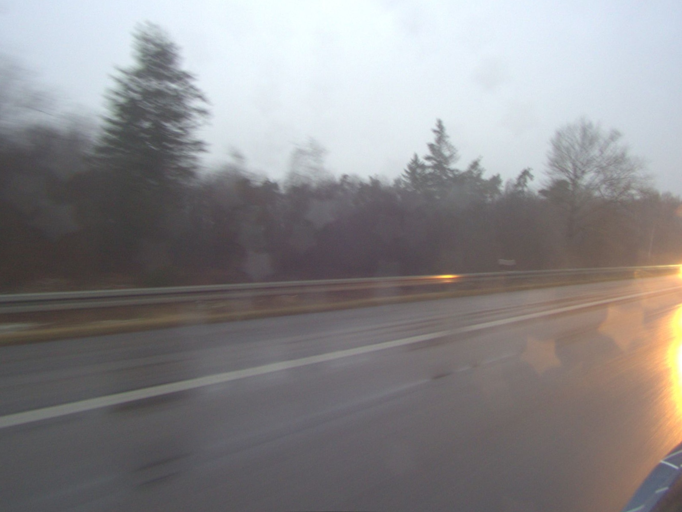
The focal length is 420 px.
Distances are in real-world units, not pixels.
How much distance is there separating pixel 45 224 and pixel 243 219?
21320 mm

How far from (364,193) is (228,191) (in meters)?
23.5

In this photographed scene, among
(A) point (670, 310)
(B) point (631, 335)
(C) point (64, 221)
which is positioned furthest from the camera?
(C) point (64, 221)

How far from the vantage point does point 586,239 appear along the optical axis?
51373 millimetres

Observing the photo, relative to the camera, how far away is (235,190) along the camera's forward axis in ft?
151

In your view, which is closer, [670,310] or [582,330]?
[582,330]

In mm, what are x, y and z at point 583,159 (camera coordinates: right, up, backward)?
(26154, 9965, -46036)

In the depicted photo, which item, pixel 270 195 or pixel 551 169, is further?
pixel 551 169

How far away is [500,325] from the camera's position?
8.99 meters

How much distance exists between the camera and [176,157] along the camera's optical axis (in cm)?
4653

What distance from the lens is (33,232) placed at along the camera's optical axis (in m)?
25.0

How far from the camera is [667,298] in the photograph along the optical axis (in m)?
14.3

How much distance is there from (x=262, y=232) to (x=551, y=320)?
35.7 meters

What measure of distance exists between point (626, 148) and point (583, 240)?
10.8 metres

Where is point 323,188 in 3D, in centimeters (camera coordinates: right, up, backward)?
(-204, 754, -4920)

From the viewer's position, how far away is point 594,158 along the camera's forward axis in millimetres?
46807

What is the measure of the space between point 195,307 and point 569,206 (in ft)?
153

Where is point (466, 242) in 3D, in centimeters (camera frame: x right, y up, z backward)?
(1065, 109, -3620)

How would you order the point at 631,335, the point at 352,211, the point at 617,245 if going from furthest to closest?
the point at 617,245
the point at 352,211
the point at 631,335

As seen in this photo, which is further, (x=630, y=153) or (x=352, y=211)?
(x=630, y=153)

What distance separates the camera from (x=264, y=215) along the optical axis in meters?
46.1

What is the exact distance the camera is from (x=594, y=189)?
4750 cm

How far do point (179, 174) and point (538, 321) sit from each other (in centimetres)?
4660
